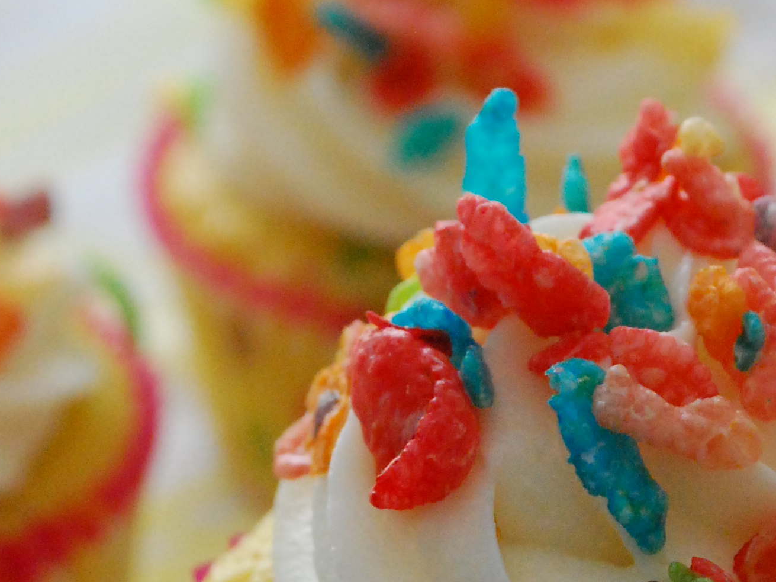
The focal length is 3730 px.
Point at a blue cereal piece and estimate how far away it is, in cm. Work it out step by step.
Pixel: (605, 455)
Opposite edges: (554, 363), (657, 551)
Size in pixels = √((657 - 554)² + (551 - 363)²) = 214 px
True size ≈ 1.4 cm
Distance from the camera = focal length · true size / size in pixels = 3730 · 1.4 / 214 = 24.4 cm
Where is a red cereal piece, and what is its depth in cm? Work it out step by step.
Pixel: (410, 416)
Opposite edges: (378, 317), (435, 503)
Size in pixels = √((435 - 378)² + (503 - 317)²) = 195 px
True size ≈ 1.3 cm
Distance from the camera = focal length · true size / size in pixels = 3730 · 1.3 / 195 = 24.9 cm
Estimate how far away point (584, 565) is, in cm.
25.1
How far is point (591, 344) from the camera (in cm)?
25.1
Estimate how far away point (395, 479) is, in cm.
24.8
